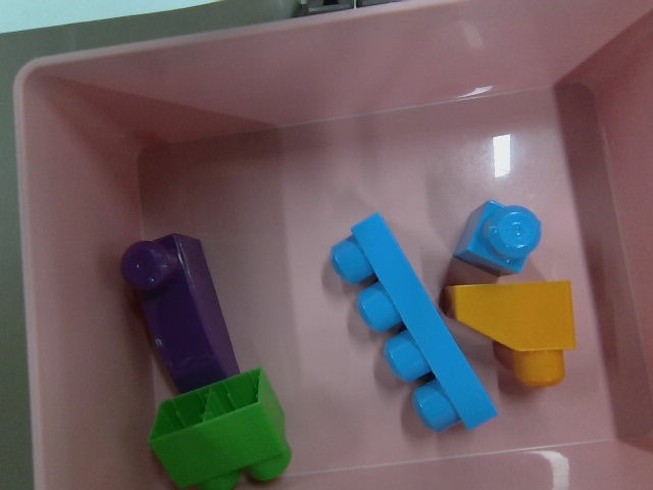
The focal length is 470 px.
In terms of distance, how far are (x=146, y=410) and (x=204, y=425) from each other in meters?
0.07

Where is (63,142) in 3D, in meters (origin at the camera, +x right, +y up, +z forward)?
(-0.138, 0.053, 0.247)

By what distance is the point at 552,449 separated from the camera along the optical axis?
0.28 meters

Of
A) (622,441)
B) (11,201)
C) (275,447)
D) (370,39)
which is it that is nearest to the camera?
(370,39)

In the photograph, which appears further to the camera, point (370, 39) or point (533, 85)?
point (533, 85)

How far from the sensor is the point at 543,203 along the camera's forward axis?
0.972ft

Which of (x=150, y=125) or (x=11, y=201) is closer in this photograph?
(x=150, y=125)

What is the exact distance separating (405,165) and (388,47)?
8.5 centimetres

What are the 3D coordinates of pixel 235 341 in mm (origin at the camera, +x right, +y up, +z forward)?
(-59, -62, 298)

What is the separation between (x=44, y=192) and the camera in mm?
226

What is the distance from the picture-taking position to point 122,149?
30.4 centimetres

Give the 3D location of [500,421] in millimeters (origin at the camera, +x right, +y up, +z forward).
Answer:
(104, -107, 284)

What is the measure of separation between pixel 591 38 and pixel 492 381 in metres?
0.20

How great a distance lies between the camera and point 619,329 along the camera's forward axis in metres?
0.28

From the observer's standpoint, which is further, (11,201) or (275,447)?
(11,201)

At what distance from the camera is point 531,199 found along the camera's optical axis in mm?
297

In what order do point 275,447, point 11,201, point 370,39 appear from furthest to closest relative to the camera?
point 11,201 → point 275,447 → point 370,39

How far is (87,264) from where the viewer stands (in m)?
0.25

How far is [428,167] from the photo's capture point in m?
0.30

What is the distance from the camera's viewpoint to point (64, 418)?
8.67 inches

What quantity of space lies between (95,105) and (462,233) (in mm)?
229

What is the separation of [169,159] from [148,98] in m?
0.06

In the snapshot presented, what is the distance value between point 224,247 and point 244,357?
0.234ft
